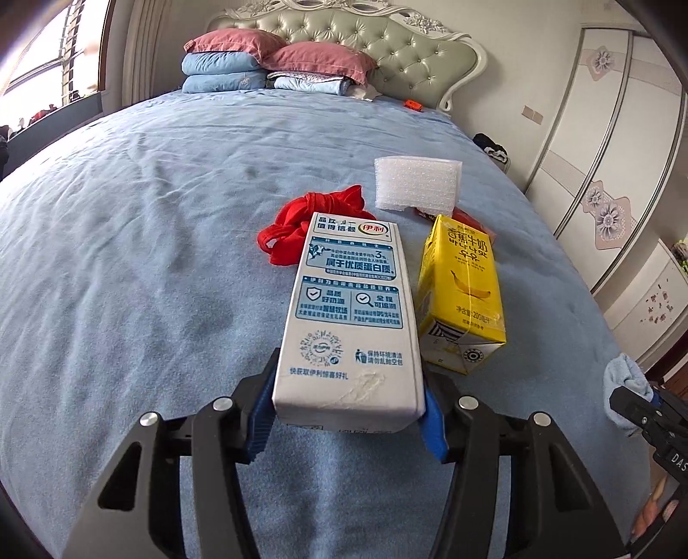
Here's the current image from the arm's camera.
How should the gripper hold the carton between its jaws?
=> Hold it by its two sides with gentle, even pressure so that it doesn't get crushed.
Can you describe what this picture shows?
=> A black gripper is around a white carton on a bed with a blue sheet, with a yellow carton, red fabric and a white foam-like piece nearby and pillows at the far end.
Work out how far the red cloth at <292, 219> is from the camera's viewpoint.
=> The z-distance from the camera to the red cloth at <292, 219> is 18.2 centimetres.
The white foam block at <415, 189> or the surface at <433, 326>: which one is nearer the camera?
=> Of the white foam block at <415, 189> and the surface at <433, 326>, the shallower in depth is the surface at <433, 326>.
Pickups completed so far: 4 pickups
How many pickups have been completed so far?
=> 4 pickups have been completed so far.
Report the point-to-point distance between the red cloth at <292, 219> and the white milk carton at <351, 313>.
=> Measured in 3D, the distance from the red cloth at <292, 219> to the white milk carton at <351, 313> is 10.7 centimetres.
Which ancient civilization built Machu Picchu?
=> Machu Picchu was built by the Inca civilization.
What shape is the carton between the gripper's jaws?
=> A rectangular box
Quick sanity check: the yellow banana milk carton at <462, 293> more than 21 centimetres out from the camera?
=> No.
